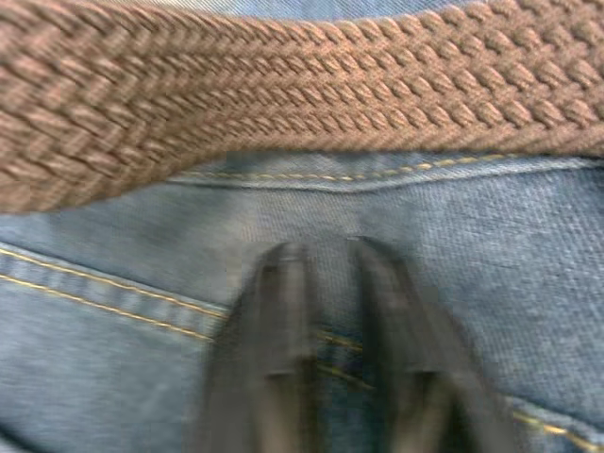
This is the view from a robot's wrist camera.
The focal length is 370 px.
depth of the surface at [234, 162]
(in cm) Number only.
11.8

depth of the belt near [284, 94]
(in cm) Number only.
10.1

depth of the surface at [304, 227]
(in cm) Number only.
10.8

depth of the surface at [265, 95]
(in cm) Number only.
10.1

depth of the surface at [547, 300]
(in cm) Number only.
8.2

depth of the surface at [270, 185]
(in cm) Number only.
11.3

